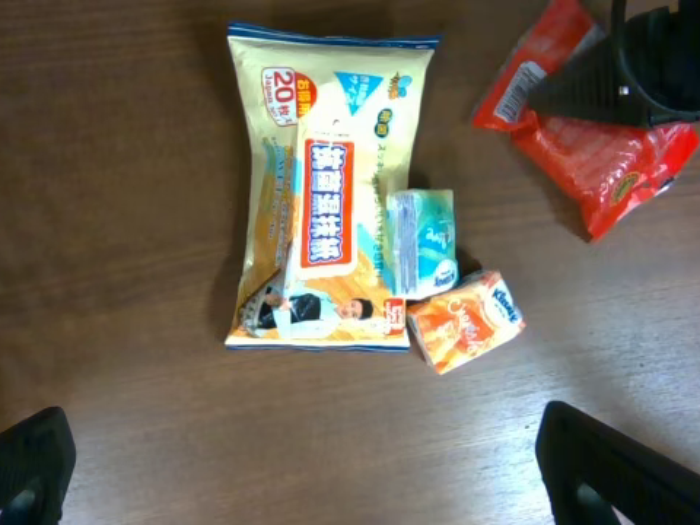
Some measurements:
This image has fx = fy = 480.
So how far is the point at [242, 254] from the point at [273, 363], in centimeters? Leave out the unit.
8.7

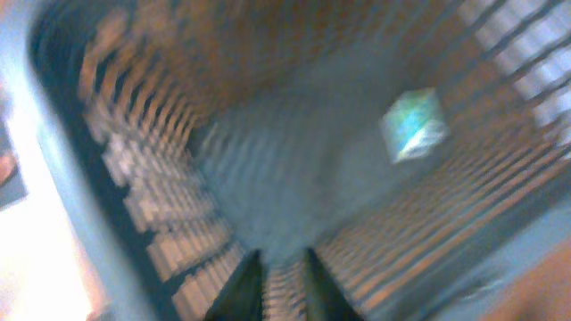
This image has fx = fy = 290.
So how far is the point at [541, 286] from the point at [426, 66], in centimeters? Leave out the unit.
36.6

